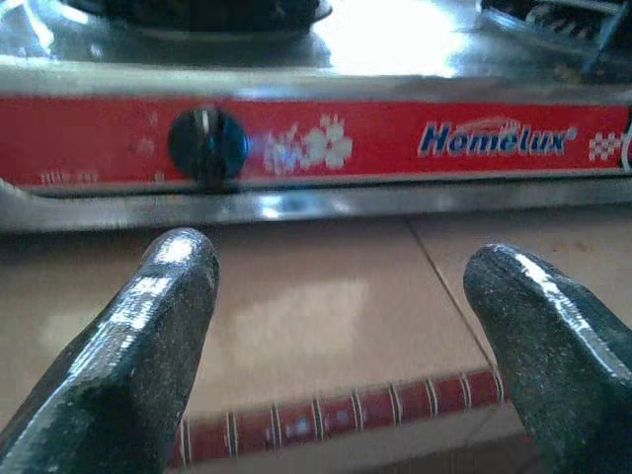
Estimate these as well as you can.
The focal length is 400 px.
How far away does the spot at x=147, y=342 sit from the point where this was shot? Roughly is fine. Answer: about 6 centimetres
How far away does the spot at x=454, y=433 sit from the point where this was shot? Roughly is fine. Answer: about 23 centimetres
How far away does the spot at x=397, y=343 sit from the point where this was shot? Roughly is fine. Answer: about 22 centimetres
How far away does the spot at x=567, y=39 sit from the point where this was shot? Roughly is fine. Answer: about 37 centimetres
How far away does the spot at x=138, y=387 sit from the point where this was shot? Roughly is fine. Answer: about 6 centimetres
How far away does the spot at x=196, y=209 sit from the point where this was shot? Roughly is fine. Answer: about 23 centimetres
